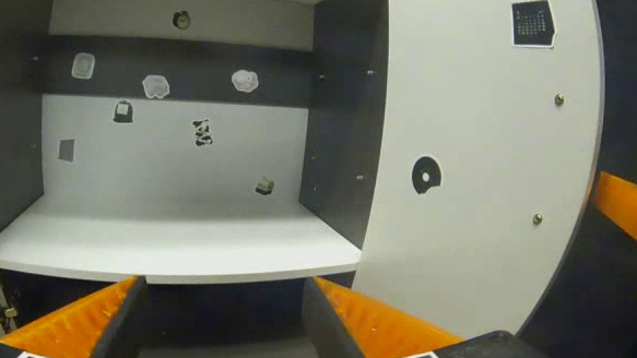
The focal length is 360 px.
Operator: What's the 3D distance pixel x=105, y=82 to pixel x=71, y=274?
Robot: My estimate is 37.2 cm.
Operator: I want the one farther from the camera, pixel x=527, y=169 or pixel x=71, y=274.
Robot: Pixel x=71, y=274 lies farther out.
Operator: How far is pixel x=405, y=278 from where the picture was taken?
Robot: Maybe 33.9 cm.
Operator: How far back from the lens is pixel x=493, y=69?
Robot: It's 25.2 cm away.
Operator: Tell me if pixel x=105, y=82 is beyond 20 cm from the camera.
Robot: yes
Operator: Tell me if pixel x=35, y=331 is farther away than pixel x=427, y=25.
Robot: no
